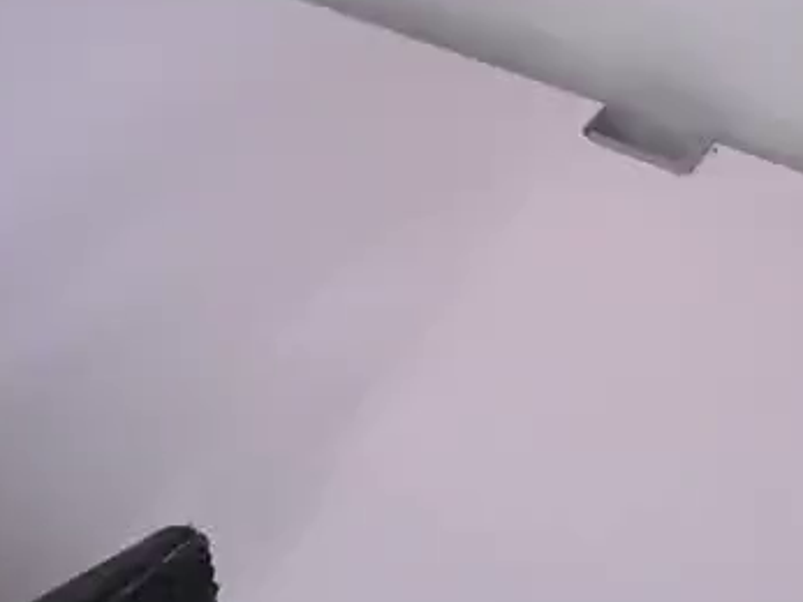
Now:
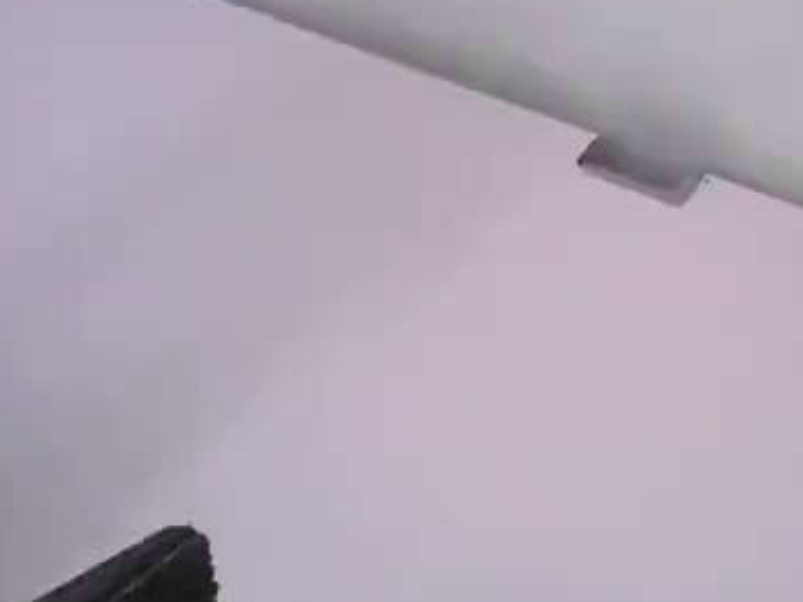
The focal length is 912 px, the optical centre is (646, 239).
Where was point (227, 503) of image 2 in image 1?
[238, 475]
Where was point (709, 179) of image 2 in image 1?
[716, 147]
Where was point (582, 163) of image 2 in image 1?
[587, 133]
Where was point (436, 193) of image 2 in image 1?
[442, 164]
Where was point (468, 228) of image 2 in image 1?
[475, 199]
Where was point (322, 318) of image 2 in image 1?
[330, 290]
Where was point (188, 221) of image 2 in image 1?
[195, 195]
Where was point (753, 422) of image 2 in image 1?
[762, 391]
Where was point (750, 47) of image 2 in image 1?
[758, 13]
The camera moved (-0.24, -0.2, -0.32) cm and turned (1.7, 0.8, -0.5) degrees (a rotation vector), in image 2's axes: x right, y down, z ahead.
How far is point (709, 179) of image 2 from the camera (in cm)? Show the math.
Match in image 1: (716, 147)
Lens distortion: small
With the camera's turn undone = (716, 147) rotated by (-1.7, -0.8, 0.5) degrees = (704, 175)
Parallax in x = 704 - 709 = -5 px, too small to triangulate
Depth by eye ≈ 48.5 cm
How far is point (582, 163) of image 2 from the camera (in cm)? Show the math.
Match in image 1: (587, 133)
Lens distortion: small
With the camera's turn undone = (587, 133) rotated by (-1.7, -0.8, 0.5) degrees = (575, 160)
Parallax in x = 575 - 582 = -7 px, too small to triangulate
Depth by eye ≈ 49.0 cm
